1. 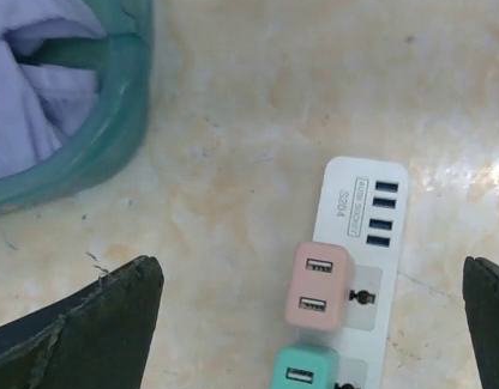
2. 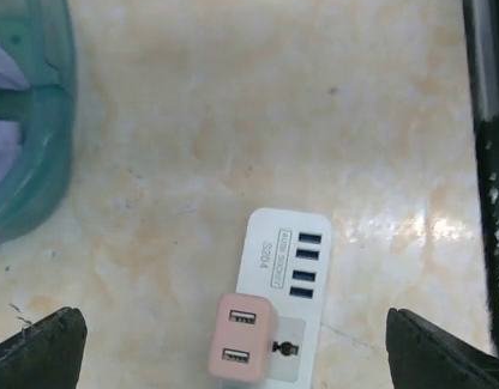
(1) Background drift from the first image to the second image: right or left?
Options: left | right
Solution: left
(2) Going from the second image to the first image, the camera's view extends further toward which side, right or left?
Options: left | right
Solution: left
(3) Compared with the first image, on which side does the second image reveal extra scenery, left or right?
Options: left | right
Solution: right
